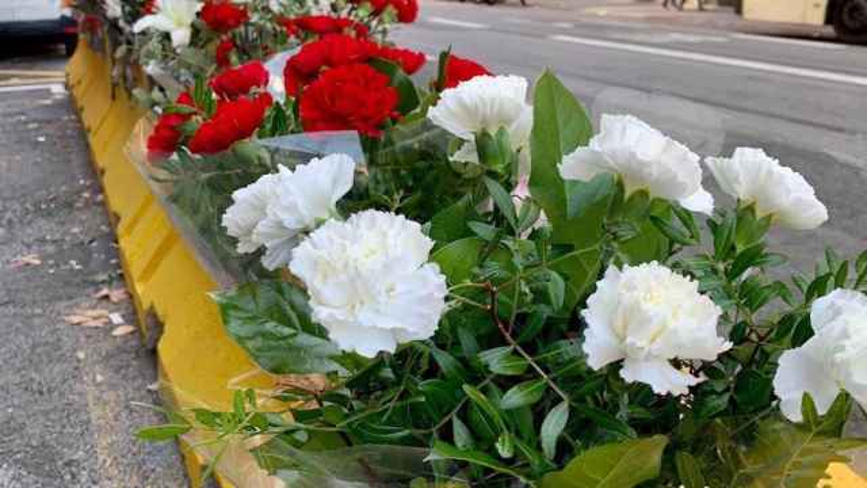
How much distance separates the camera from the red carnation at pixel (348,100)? 37 inches
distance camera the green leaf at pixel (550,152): 34 inches
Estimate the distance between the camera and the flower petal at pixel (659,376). 29 inches
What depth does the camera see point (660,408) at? 32 inches
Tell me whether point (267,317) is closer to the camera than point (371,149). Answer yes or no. yes
